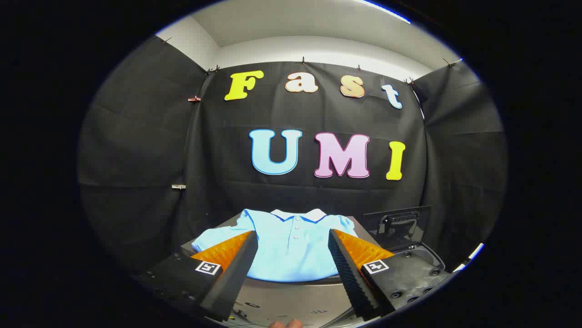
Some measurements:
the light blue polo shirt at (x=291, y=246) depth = 23.8 centimetres
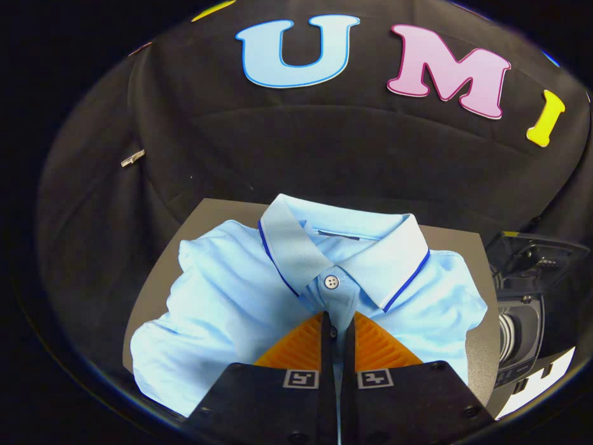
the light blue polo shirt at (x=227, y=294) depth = 14.7 centimetres
